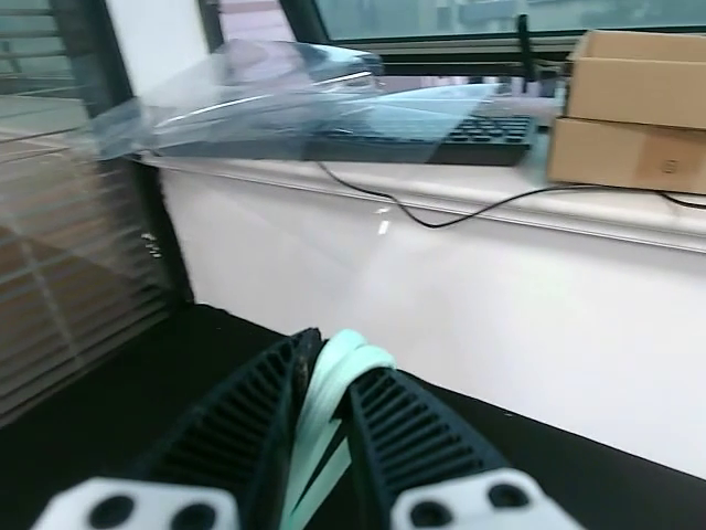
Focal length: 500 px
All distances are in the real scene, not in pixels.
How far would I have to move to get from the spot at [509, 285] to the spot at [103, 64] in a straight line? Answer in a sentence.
Measured point to point, the spot at [509, 285] and the spot at [103, 64] are 22 in apart.
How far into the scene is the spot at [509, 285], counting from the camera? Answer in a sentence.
In camera coordinates, the spot at [509, 285] has a depth of 20 in.
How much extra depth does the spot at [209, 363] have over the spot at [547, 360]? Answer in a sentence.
Taking the spot at [547, 360] as the reference, the spot at [209, 363] is farther away by 9 in.
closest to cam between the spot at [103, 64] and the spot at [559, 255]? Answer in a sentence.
When the spot at [103, 64] and the spot at [559, 255] are compared by distance to the camera, the closer is the spot at [559, 255].
